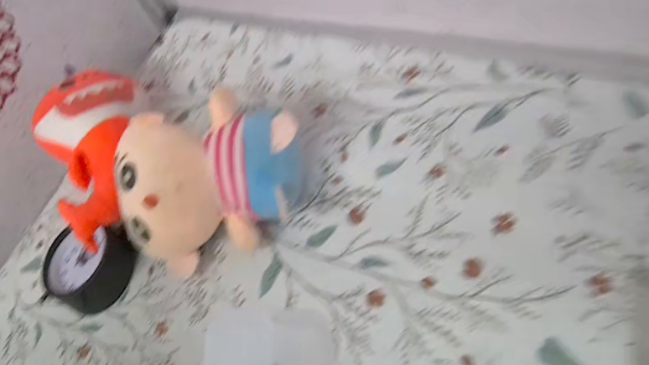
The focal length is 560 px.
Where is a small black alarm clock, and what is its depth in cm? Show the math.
Pixel: (86, 280)
Edges: (42, 274), (134, 268)
Size in the image = √((134 − 42)² + (274 − 268)²) = 92 px
Physical size ≈ 9.5 cm
Distance = focal length × physical size / size in the image = 560 × 9.5 / 92 = 57.8 cm
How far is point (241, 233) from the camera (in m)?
0.492
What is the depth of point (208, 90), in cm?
66.2
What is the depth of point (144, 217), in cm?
48.5
